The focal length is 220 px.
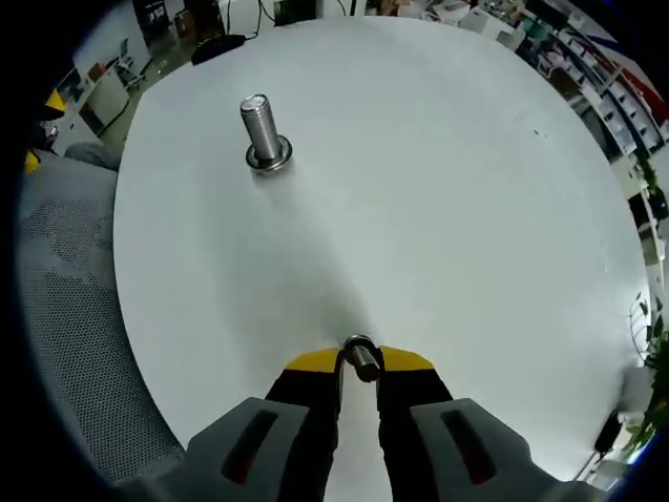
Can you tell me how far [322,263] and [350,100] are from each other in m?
0.17

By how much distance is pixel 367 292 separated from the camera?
0.475ft

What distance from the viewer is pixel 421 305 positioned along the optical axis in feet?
0.47

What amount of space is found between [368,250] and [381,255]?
0.01 meters

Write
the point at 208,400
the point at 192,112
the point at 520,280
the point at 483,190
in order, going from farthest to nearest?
the point at 192,112 > the point at 483,190 > the point at 520,280 > the point at 208,400

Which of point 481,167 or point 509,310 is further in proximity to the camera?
point 481,167

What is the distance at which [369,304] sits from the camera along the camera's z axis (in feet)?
0.47

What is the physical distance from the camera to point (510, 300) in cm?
14.1

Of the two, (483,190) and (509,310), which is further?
(483,190)

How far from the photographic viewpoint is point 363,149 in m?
0.18

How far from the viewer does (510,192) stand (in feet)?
0.56

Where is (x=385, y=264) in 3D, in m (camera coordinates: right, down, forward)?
(0.035, 0.009, 0.150)

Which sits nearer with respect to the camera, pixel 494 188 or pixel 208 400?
pixel 208 400

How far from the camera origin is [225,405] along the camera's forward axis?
0.395ft

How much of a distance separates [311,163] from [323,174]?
0.63 inches

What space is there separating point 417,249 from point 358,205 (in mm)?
54

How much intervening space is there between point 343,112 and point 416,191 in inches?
4.28

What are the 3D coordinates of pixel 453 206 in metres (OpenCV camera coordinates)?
(0.098, -0.037, 0.163)

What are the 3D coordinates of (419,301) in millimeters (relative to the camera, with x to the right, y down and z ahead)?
(58, 35, 143)

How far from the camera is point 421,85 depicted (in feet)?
0.69

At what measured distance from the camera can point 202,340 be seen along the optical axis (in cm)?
13.3

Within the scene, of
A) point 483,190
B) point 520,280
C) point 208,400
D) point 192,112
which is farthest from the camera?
point 192,112

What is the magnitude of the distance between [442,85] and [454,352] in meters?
0.32
